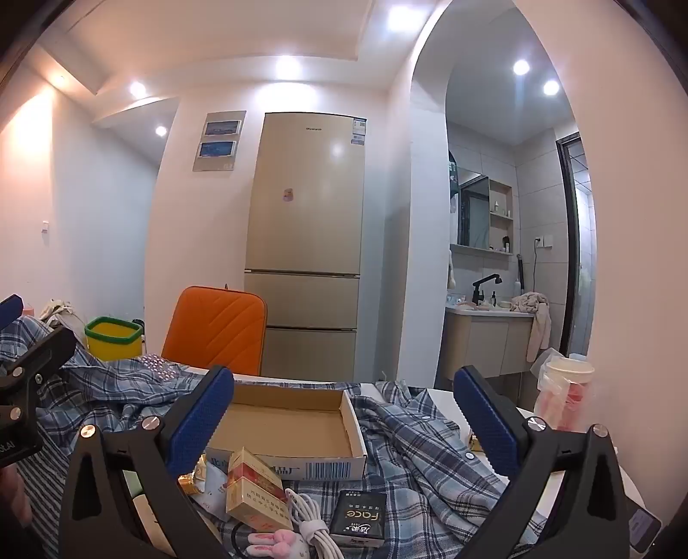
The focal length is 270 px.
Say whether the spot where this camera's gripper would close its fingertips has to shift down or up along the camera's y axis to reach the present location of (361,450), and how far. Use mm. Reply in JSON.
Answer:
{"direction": "down", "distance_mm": 147}

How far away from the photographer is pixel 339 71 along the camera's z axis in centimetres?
145.0

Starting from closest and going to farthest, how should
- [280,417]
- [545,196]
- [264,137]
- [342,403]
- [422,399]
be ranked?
1. [280,417]
2. [342,403]
3. [422,399]
4. [264,137]
5. [545,196]

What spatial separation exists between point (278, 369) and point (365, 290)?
0.805m

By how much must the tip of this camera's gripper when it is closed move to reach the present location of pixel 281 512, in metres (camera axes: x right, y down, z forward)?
(-0.055, 0.157, 0.035)

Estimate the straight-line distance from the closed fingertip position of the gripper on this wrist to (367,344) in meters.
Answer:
1.668

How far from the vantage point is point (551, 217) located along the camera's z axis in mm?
1483

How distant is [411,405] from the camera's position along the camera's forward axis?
0.429 m

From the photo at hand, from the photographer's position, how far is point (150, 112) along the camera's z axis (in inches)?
60.78

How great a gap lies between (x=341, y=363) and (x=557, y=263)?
65.54 inches

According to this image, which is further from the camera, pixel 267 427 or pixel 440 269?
pixel 440 269

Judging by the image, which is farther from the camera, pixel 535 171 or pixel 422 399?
pixel 535 171

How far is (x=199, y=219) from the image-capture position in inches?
60.89

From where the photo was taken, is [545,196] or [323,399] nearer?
[323,399]

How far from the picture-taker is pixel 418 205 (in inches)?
50.76

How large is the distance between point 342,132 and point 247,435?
51.01 inches

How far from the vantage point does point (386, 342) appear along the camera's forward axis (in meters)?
1.544

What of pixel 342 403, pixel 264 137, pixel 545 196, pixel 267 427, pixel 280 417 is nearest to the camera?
pixel 267 427

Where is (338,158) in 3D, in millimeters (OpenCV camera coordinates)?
(-26, -629, 1150)

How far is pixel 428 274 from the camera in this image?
1315 millimetres

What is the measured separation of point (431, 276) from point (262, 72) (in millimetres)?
1909

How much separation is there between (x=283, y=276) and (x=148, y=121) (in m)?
2.409

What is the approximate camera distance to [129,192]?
7.444 ft

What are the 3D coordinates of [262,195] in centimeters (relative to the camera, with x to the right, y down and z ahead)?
(-36.9, -42.9, 111.3)

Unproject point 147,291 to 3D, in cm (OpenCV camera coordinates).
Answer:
(-141.7, 0.9, 151.9)

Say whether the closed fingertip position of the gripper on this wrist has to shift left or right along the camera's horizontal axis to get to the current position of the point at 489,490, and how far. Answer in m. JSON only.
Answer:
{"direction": "right", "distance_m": 0.148}

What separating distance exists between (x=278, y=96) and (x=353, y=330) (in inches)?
69.34
